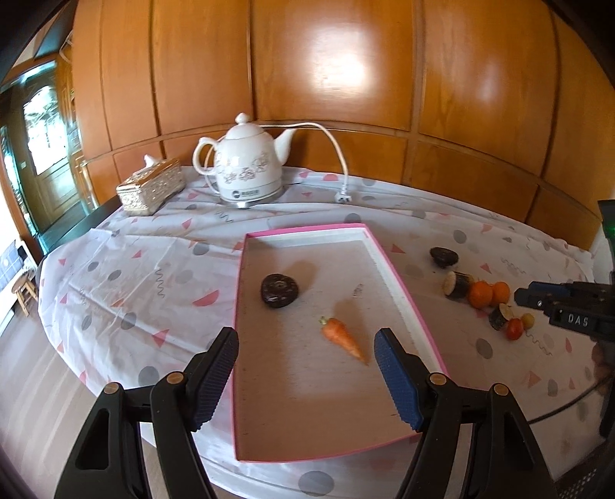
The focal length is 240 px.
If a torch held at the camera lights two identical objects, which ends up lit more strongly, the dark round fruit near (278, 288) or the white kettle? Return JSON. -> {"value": "the dark round fruit"}
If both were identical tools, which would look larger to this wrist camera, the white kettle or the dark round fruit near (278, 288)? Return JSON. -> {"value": "the dark round fruit"}
